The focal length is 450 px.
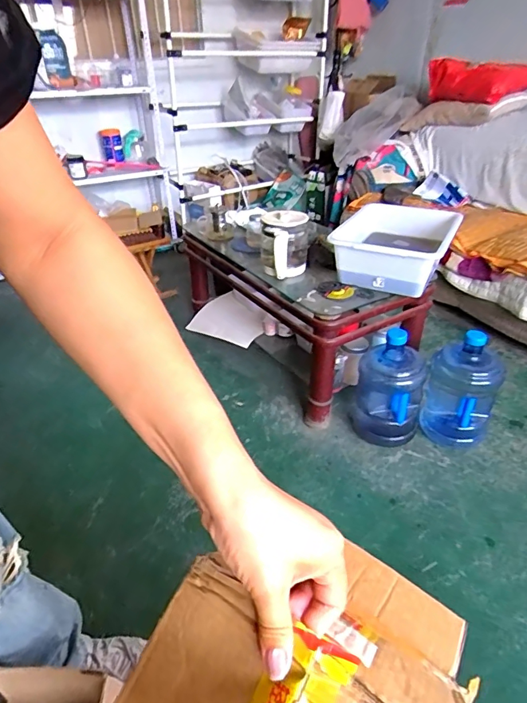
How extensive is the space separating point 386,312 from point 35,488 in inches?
49.51

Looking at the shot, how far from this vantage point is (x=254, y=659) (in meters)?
0.297

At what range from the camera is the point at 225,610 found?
12.50 inches

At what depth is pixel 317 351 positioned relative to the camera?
1460 millimetres

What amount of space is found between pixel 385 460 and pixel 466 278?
3.588 feet

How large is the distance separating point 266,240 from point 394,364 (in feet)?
1.921

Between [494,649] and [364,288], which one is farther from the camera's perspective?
[364,288]

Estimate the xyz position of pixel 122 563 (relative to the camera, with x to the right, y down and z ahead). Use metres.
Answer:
(-0.359, 0.540, 1.152)

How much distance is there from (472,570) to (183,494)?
814 mm

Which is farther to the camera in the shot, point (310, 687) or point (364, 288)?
point (364, 288)

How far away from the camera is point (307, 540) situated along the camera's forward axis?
28.8 centimetres

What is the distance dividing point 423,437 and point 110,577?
106.7 centimetres

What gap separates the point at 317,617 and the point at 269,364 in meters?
1.564

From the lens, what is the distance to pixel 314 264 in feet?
5.285

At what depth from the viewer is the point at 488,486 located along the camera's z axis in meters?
1.430

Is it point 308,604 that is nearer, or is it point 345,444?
point 308,604

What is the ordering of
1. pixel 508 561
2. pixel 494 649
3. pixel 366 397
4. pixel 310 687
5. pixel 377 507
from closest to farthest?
pixel 310 687
pixel 494 649
pixel 508 561
pixel 377 507
pixel 366 397

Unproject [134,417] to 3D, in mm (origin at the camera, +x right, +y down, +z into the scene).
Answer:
(-90, 46, 318)

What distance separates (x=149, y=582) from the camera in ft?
3.574

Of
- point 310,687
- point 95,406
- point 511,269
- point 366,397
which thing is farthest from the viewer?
point 511,269

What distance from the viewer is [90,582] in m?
1.103

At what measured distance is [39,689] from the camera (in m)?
0.723

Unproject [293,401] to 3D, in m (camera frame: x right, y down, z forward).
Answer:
(0.112, 0.190, 1.715)
